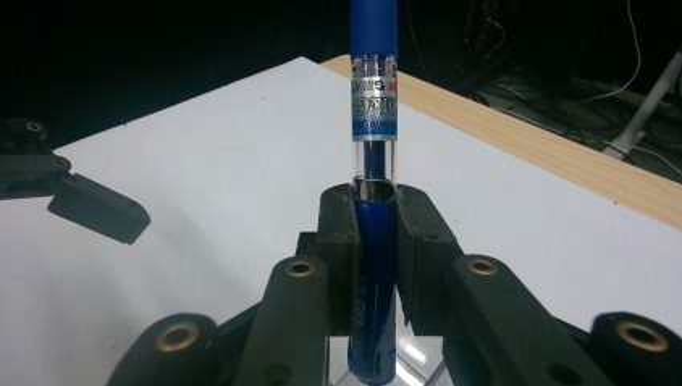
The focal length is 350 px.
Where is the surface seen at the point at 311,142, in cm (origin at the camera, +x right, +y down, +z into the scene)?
(-2.9, -4.9, 34.5)

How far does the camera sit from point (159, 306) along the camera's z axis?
22.3cm

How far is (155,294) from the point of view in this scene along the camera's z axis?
0.750 feet

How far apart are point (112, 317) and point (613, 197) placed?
39.8 centimetres

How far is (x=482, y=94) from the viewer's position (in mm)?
1598

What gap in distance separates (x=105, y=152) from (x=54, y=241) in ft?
0.363

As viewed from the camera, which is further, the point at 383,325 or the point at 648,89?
the point at 648,89

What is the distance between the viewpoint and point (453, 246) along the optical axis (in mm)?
75

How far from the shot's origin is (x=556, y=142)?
1.193 feet

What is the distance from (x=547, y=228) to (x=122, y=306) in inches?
11.81

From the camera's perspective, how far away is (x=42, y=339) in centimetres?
20.8

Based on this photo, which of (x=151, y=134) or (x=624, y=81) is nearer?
(x=151, y=134)

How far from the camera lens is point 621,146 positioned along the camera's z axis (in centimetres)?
129.6

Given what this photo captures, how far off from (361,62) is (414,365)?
0.547 feet

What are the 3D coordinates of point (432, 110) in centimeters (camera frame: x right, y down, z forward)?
(10.8, -9.7, 41.4)

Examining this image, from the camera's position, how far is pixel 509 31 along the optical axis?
1598 millimetres

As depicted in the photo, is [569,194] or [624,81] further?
[624,81]
